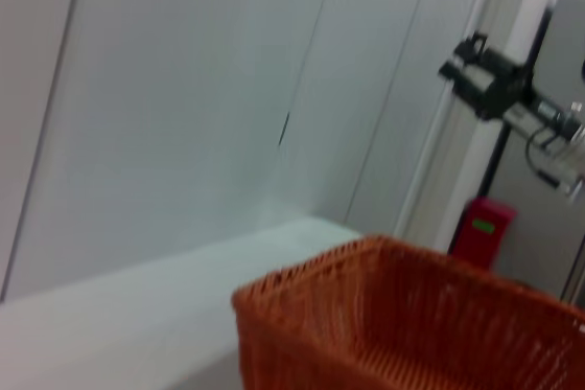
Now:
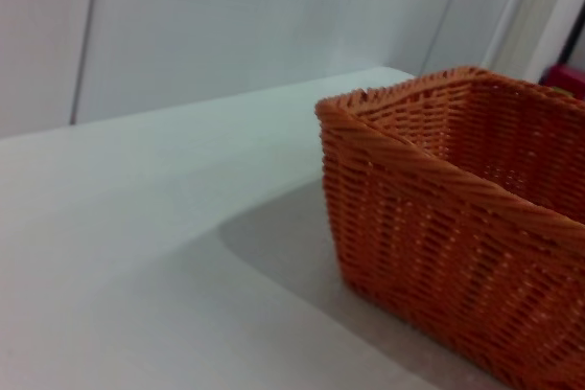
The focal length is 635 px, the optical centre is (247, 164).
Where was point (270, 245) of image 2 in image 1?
out of view
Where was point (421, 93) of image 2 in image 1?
[333, 266]
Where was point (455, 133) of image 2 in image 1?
[369, 299]
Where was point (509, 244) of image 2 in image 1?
out of view
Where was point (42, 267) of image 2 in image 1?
out of view
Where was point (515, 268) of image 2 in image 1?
out of view
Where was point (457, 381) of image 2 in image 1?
out of view
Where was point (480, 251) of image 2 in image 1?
out of view
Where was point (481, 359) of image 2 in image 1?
out of view
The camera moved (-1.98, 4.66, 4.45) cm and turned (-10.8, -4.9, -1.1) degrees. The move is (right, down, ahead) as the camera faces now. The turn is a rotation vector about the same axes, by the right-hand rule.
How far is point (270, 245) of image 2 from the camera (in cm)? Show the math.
Match in image 1: out of view, so can't triangulate
Depth ≈ 50.3 cm
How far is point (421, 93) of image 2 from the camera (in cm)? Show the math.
Match in image 1: (333, 266)
Lens distortion: small
Corrected for the turn = (333, 266) rotated by (10.8, 4.9, 1.1) degrees = (387, 148)
Shift in y = 148 - 93 = 55 px
Pixels from centre = 148 - 164 = -16 px
Depth = (focal length · move down - pixels from centre · move ahead) / shift = (635 · 4.66 - (-16) · 4.45) / 55 = (2959.1 - (-71.2)) / 55 = 3030.3 / 55 = 55.1 cm
